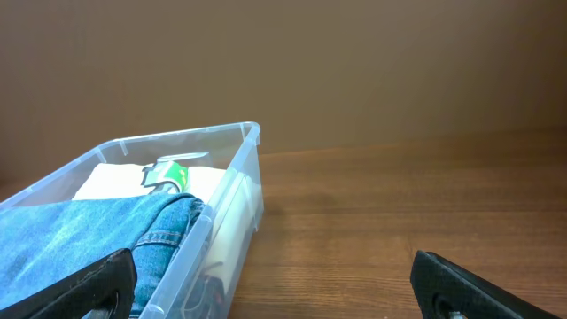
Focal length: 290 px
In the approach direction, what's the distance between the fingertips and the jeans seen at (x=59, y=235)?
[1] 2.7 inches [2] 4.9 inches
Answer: 2
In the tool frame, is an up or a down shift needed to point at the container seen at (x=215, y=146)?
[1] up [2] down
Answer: 2
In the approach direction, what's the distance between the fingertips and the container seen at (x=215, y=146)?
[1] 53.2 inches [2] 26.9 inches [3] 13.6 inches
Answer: 3
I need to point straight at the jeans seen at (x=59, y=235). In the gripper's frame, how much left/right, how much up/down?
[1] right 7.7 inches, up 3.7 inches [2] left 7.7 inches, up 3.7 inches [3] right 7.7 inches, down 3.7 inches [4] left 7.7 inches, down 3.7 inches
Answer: 4
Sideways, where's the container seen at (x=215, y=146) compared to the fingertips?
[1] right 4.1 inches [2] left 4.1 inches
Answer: 2
